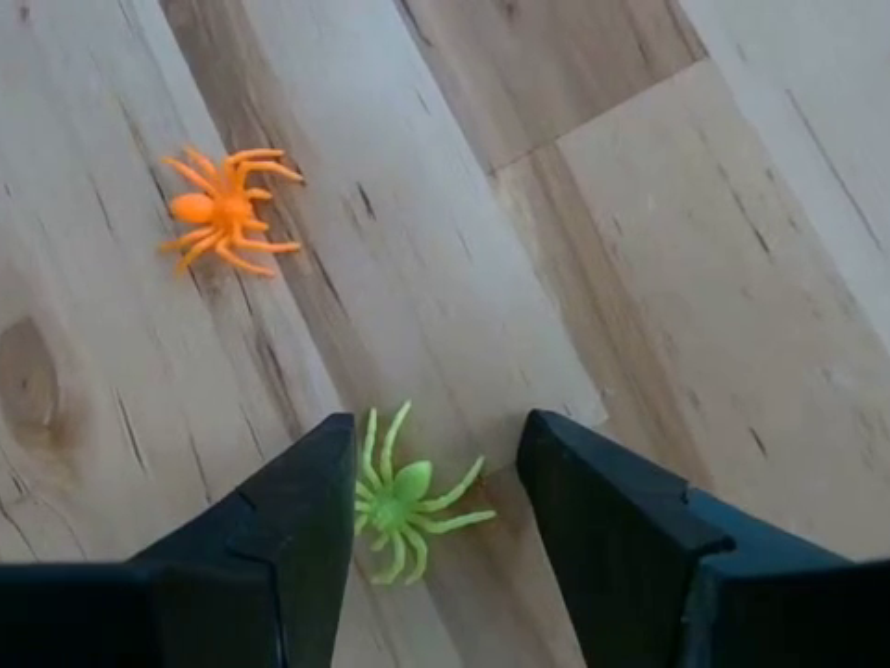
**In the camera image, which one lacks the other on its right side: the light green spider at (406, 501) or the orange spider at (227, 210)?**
the light green spider

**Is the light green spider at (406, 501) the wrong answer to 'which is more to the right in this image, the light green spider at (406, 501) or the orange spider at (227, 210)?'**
no

